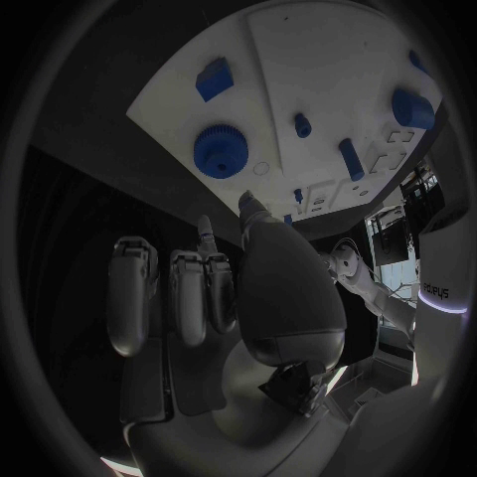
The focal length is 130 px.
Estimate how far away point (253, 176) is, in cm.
18.9
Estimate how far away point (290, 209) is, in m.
0.30
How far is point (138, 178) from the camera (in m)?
0.16
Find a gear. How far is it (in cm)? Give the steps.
Location: (221, 151)
Endpoints: (220, 124), (220, 179)
Span in pixels = 179 - 124 = 55 px
True span: about 5.1 cm
Depth = focal length * true span / span in pixels = 130 * 5.1 / 55 = 12.1 cm
